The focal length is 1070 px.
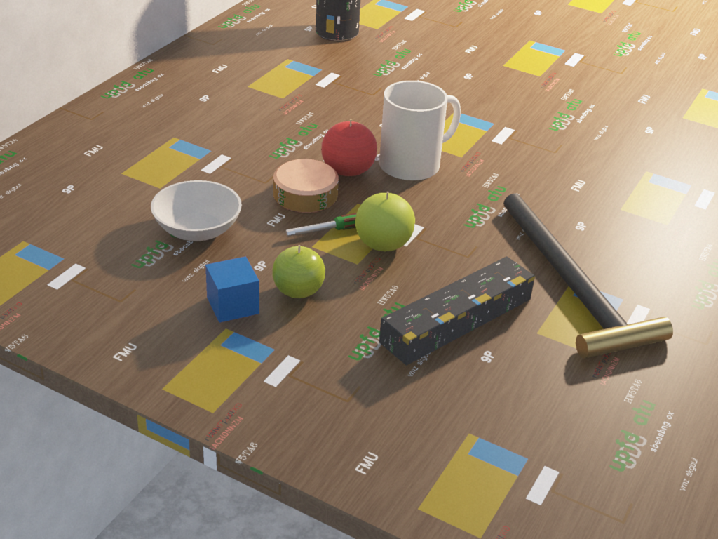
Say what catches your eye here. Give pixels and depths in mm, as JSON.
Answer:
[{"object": "bowl", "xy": [196, 209], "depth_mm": 1370}, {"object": "box", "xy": [455, 309], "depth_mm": 1189}]

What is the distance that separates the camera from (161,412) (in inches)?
42.97

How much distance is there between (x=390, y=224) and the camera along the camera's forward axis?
128.6 centimetres

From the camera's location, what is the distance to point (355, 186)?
4.740ft

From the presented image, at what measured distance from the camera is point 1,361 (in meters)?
1.171

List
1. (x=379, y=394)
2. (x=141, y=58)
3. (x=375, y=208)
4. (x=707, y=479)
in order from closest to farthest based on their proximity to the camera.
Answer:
1. (x=707, y=479)
2. (x=379, y=394)
3. (x=375, y=208)
4. (x=141, y=58)

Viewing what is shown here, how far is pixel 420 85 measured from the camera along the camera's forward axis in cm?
146.7

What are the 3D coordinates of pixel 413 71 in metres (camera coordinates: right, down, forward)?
(0.087, -0.317, 1.720)

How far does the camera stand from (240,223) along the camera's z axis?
4.468 feet

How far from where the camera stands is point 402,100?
1.479 m

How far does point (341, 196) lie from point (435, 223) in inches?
5.24

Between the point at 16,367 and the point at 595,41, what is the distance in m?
1.154

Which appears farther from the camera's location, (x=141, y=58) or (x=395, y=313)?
(x=141, y=58)

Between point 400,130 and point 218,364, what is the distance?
1.458ft

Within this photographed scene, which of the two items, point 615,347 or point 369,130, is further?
point 369,130

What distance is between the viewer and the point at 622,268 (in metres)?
1.329

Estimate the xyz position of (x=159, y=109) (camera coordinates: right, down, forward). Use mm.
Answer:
(-295, -237, 1582)

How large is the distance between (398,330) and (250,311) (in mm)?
177
